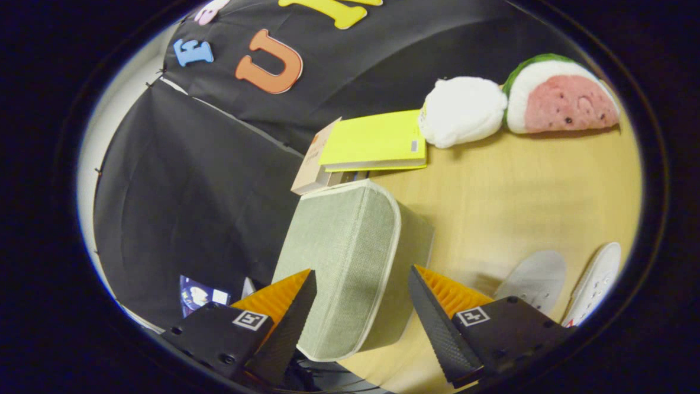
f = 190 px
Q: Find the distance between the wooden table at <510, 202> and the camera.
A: about 21.0 cm
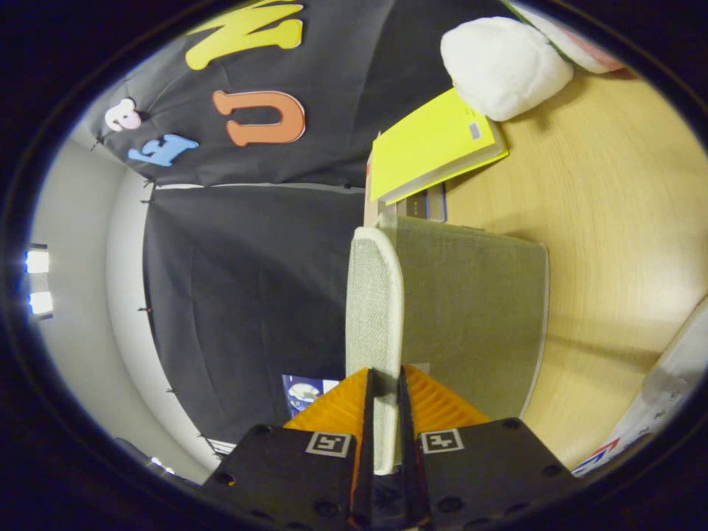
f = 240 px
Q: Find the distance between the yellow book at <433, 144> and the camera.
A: about 29.7 cm
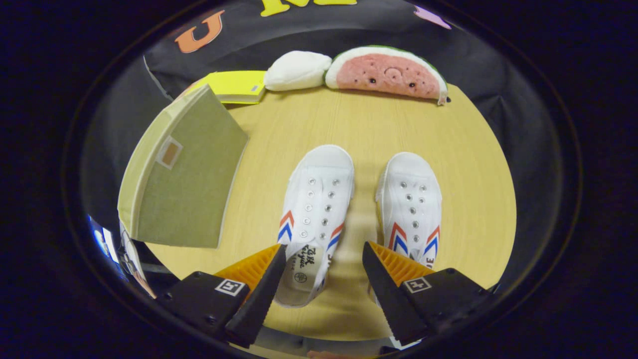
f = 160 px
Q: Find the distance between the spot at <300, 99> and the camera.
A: about 33.3 cm
